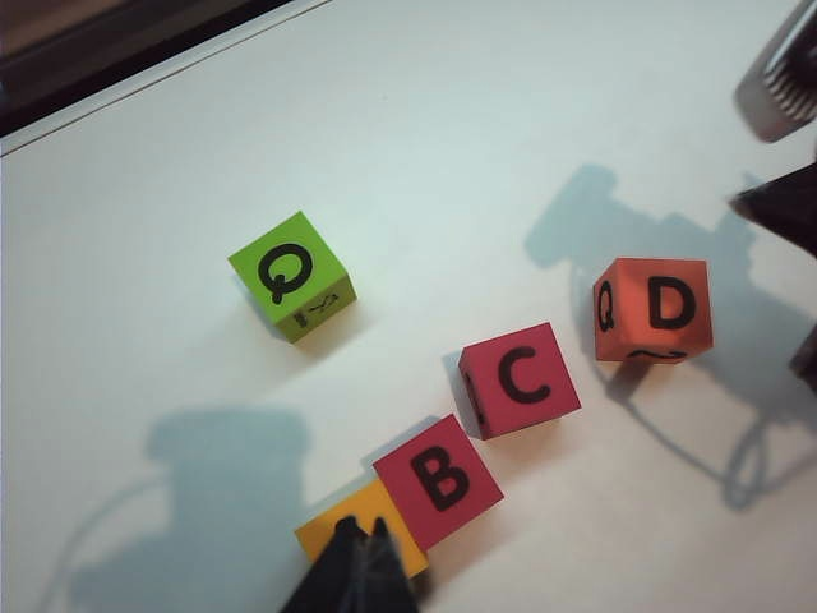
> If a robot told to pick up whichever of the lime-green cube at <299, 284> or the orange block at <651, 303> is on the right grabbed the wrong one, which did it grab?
the lime-green cube
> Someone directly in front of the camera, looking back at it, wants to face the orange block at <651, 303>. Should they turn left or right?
left
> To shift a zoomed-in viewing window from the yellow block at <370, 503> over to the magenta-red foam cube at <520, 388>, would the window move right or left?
right
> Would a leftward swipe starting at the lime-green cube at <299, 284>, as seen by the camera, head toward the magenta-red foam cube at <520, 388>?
no
